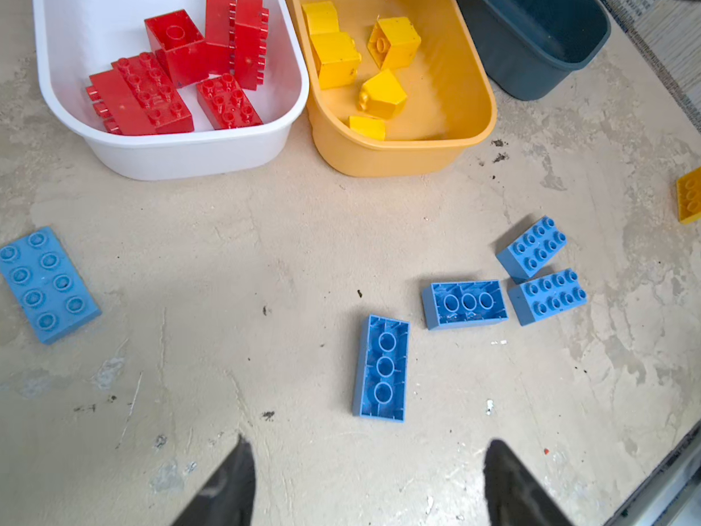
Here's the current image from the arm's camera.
(1) An instruction says 'move ___ from the flat blue brick at (46, 285) to reach the red bricks' in the camera's view. Which word would make it wrong, right or left?
Solution: Left.
(2) When handing tools across in bottom-to-top image order, which of the red bricks or the flat blue brick at (46, 285) passes over first?
Solution: The flat blue brick.
(3) If this photo were mirrored by mistake, on which side of the red bricks would the flat blue brick at (46, 285) appear, right or left?
Solution: Right.
(4) Measuring distance in pixels from the image's bottom edge, which of the red bricks or the flat blue brick at (46, 285) is closer?
Solution: The flat blue brick.
